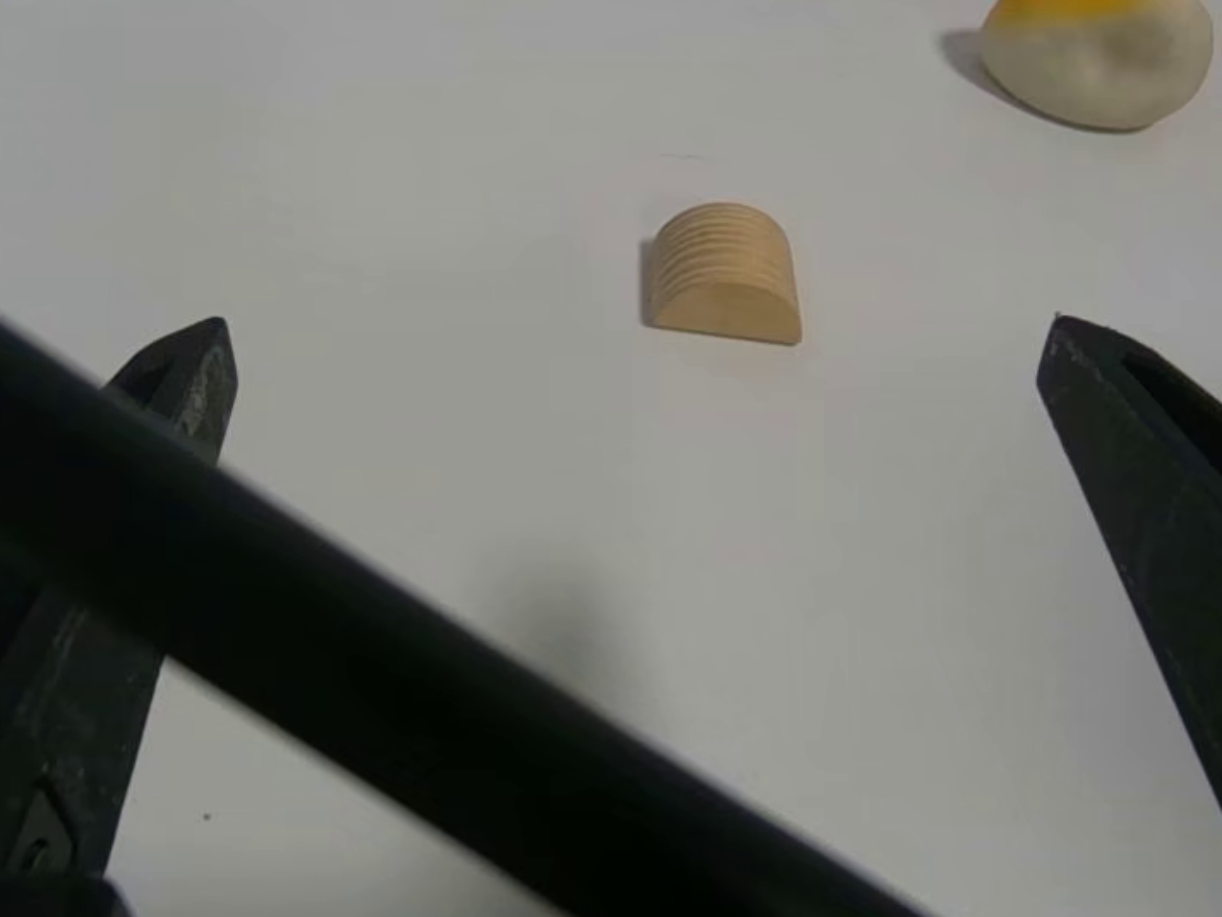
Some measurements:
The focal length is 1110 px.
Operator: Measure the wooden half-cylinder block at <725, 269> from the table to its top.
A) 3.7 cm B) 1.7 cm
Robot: B
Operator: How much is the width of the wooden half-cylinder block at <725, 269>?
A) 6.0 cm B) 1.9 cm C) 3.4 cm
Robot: C
